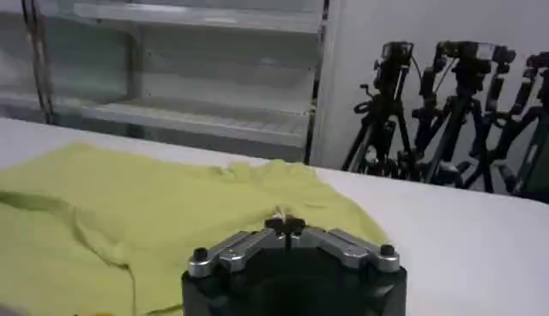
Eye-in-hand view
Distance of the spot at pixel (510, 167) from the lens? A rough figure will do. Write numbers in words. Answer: one hundred thirteen centimetres
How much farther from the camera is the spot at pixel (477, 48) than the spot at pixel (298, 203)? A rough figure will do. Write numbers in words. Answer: fifty-four centimetres
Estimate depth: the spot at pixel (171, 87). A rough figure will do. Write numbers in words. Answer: one hundred thirty-nine centimetres
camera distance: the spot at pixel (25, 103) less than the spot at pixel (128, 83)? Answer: yes
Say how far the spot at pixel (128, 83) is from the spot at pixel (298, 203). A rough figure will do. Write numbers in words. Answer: one hundred thirty-five centimetres
